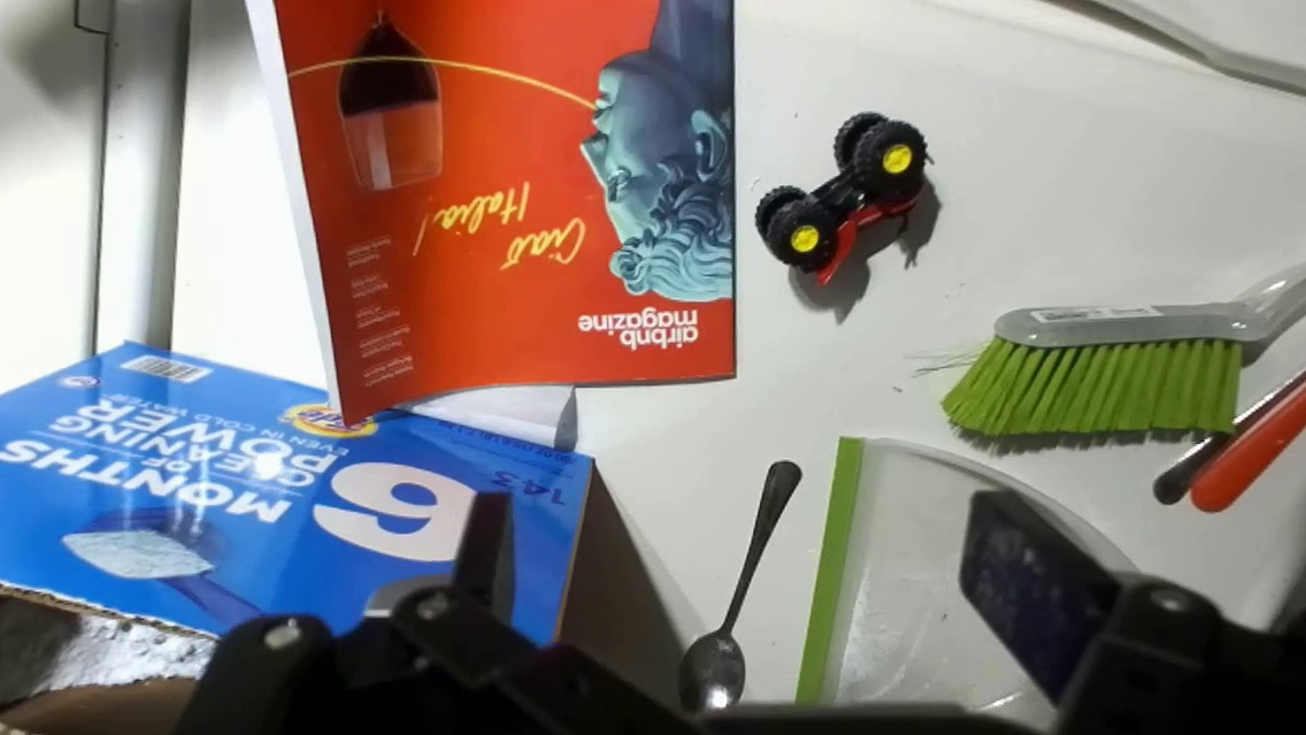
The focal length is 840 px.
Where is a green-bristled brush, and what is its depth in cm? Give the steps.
Pixel: (1082, 369)
Endpoints: (1124, 309), (1144, 431)
Span in the image = sqrt((1144 - 1124)^2 + (431 - 309)^2) = 124 px
True span ≈ 6.5 cm
Depth = focal length * true span / span in the image = 840 * 6.5 / 124 = 44.0 cm
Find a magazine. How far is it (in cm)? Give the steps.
Pixel: (505, 142)
Endpoints: (293, 210), (733, 206)
Span in the image = sqrt((733 - 293)^2 + (210 - 206)^2) = 440 px
True span ≈ 21.9 cm
Depth = focal length * true span / span in the image = 840 * 21.9 / 440 = 41.8 cm
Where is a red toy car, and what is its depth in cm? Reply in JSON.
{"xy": [812, 222], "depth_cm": 39.6}
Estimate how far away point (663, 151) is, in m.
0.434
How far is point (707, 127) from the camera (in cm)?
42.8
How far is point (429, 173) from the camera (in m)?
0.433
